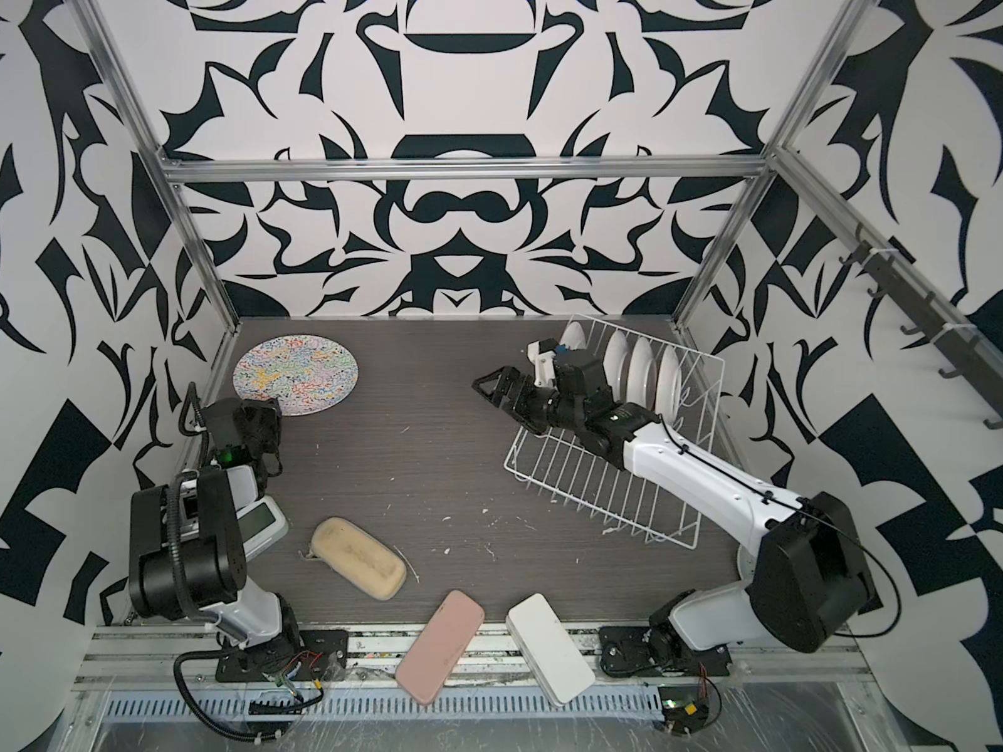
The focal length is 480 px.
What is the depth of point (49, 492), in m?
0.679
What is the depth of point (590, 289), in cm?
123.0
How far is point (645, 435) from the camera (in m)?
0.586
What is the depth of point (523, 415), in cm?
74.4
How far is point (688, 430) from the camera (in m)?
0.951
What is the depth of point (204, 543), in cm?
46.8
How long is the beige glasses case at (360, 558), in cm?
18.6
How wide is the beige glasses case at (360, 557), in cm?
8.2
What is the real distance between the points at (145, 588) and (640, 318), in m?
1.212
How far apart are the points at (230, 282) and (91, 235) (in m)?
0.425
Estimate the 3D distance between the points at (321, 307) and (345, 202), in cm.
32.0
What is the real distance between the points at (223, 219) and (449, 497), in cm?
78.0
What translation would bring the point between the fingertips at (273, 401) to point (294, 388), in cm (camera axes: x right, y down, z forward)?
3.1, -2.4, 3.6
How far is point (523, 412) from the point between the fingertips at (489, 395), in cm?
10.6
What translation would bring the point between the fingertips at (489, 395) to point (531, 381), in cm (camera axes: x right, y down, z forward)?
5.8, -2.6, -8.6
